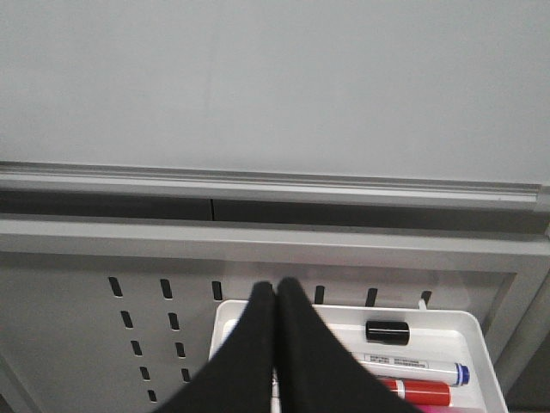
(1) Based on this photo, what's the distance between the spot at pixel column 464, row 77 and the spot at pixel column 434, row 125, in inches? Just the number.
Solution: 1.2
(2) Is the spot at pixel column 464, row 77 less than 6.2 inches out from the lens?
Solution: No.
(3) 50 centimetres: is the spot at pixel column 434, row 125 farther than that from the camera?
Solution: No.
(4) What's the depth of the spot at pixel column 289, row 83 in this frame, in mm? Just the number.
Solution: 234
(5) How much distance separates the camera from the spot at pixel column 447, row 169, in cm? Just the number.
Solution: 27.4
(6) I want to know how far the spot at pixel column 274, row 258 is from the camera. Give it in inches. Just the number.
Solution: 12.8
